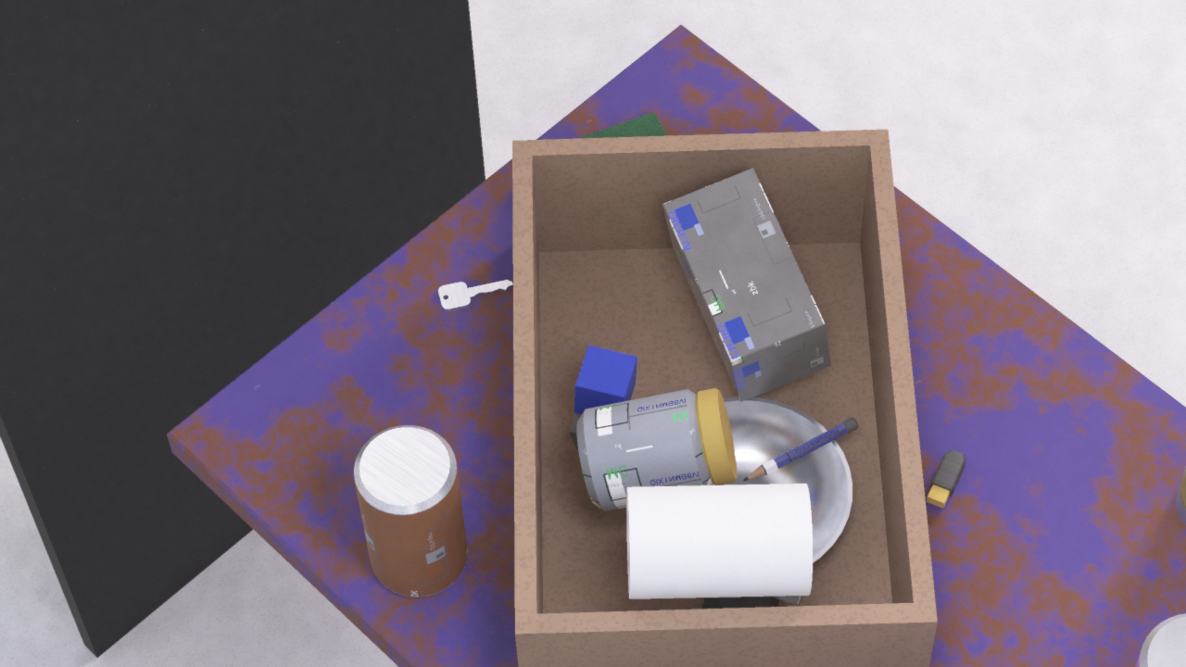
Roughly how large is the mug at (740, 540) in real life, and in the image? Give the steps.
Physical size ≈ 11.2 cm
Opposite edges: (628, 543), (812, 539)
Size in the image = sqrt((812 - 628)^2 + (543 - 539)^2) = 184 px
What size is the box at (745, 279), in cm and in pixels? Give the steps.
Physical size ≈ 14.3 cm
Opposite edges: (705, 187), (790, 380)
Size in the image = sqrt((790 - 705)^2 + (380 - 187)^2) = 211 px
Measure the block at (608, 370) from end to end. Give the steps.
Physical size ≈ 3.8 cm
Opposite edges: (600, 406), (613, 351)
Size in the image = sqrt((613 - 600)^2 + (406 - 351)^2) = 57 px
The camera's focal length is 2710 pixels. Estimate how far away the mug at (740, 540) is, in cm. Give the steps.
Depth = focal length * physical size / size in the image = 2710 * 11.2 / 184 = 165.0 cm
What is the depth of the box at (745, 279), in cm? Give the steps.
Depth = focal length * physical size / size in the image = 2710 * 14.3 / 211 = 183.7 cm
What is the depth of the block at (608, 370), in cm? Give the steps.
Depth = focal length * physical size / size in the image = 2710 * 3.8 / 57 = 180.7 cm
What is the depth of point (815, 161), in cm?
188.1
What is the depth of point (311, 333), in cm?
193.7
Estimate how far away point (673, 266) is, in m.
1.957
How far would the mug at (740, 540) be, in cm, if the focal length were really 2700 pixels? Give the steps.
Depth = focal length * physical size / size in the image = 2700 * 11.2 / 184 = 164.3 cm
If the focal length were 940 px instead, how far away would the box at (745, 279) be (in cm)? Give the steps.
Depth = focal length * physical size / size in the image = 940 * 14.3 / 211 = 63.7 cm
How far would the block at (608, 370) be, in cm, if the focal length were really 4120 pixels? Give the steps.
Depth = focal length * physical size / size in the image = 4120 * 3.8 / 57 = 274.7 cm
